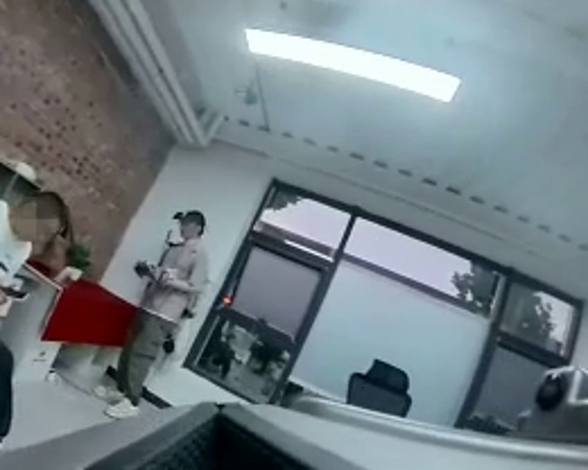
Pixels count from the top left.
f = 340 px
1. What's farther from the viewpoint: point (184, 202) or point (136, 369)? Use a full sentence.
As for point (184, 202) and point (136, 369), the farther away is point (184, 202).
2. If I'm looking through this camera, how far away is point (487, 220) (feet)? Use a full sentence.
Point (487, 220) is at a depth of 10.3 ft.
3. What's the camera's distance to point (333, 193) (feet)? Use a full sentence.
Measured from the camera, point (333, 193) is 11.7 ft away.
